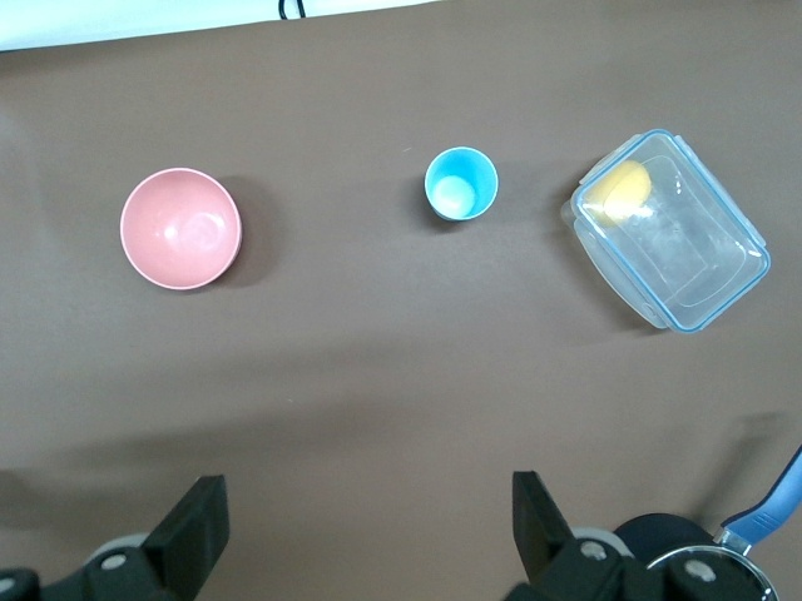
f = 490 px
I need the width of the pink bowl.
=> 13.1 centimetres
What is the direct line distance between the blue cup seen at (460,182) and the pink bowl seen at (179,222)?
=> 33.7 centimetres
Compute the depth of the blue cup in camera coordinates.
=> 58.2 centimetres
